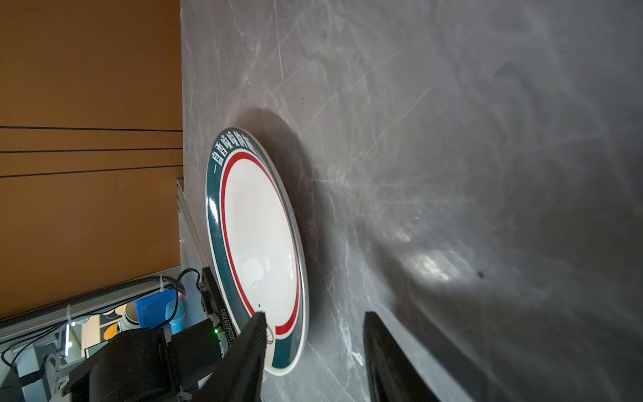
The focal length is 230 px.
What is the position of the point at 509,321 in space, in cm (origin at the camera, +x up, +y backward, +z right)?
(-3.6, -6.8, 5.9)

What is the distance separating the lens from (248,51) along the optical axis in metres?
0.169

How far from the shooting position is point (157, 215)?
505 millimetres

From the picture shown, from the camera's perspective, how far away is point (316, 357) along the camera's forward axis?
153 millimetres

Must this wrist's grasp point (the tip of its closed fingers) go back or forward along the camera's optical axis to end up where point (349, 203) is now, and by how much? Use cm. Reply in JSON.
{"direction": "forward", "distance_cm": 1.7}

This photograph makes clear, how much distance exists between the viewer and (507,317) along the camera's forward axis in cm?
6.8

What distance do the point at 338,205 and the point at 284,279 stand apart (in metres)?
0.077

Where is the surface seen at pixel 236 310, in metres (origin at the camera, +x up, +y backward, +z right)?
(-0.112, -0.232, -0.080)

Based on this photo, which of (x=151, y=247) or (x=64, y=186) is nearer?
(x=64, y=186)

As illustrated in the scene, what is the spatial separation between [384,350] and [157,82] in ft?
1.472

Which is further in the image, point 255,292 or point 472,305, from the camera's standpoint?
point 255,292

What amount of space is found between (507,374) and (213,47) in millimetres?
288

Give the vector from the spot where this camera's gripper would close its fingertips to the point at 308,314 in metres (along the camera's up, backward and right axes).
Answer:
(-0.009, -0.026, -0.002)

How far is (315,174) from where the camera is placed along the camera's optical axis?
12.9 cm

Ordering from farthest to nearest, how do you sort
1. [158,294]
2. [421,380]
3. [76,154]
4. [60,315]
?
[158,294], [60,315], [76,154], [421,380]

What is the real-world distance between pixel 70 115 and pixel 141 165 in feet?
0.381

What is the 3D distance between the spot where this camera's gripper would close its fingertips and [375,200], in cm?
5.6

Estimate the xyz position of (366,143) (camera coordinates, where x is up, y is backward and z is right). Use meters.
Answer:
(0.021, -0.099, 0.023)

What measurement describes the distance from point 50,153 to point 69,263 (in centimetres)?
23.2

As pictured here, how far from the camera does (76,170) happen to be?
14.77 inches

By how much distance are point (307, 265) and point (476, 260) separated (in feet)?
0.315

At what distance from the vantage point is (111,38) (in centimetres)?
30.0

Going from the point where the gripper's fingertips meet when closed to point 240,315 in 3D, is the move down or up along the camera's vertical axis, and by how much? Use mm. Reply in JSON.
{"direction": "down", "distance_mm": 64}

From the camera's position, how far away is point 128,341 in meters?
0.257

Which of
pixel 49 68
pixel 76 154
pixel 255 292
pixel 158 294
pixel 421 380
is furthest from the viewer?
pixel 158 294

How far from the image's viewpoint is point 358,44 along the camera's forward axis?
0.096 meters
